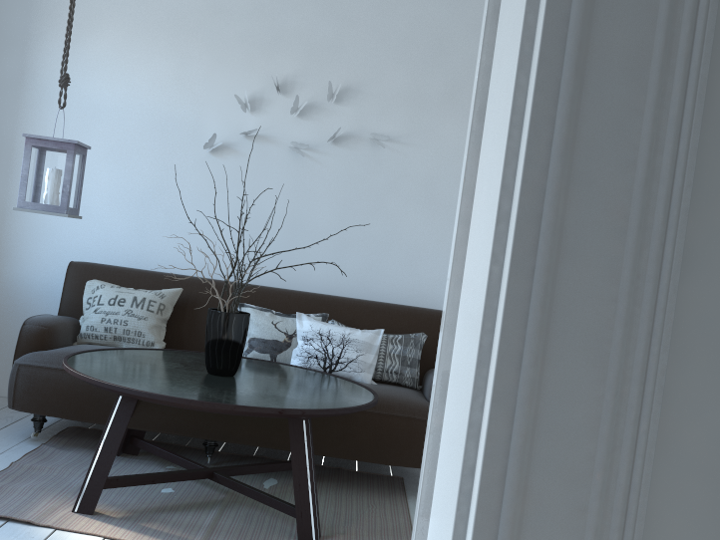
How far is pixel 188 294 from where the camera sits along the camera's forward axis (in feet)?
15.4

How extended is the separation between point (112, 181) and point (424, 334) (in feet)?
6.40

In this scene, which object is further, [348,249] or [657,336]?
[348,249]

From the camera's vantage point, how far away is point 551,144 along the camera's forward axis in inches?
36.7

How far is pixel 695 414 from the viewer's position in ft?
3.24

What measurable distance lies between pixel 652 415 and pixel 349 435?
313 cm

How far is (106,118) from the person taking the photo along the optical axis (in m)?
4.94

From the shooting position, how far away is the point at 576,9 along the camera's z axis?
92 cm

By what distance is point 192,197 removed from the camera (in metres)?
4.95

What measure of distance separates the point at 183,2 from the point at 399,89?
131 centimetres

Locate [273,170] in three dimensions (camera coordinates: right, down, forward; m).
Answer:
(-0.49, -0.56, 4.95)

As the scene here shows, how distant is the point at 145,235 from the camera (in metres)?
4.95

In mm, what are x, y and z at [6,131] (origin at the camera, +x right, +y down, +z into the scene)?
(-2006, -789, 4937)

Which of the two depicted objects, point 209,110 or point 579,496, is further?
point 209,110

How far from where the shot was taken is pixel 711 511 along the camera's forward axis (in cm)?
99

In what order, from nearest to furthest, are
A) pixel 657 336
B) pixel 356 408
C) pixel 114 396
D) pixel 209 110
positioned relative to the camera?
pixel 657 336 → pixel 356 408 → pixel 114 396 → pixel 209 110

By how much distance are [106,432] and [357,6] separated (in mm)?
2828

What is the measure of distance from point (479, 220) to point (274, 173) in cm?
393

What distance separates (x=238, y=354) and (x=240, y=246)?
141 cm

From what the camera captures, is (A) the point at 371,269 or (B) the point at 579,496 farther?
(A) the point at 371,269

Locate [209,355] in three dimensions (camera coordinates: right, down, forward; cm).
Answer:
(-62, 35, 362)

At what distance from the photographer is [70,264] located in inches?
187

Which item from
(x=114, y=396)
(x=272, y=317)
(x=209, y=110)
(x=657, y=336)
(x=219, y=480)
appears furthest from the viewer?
(x=209, y=110)
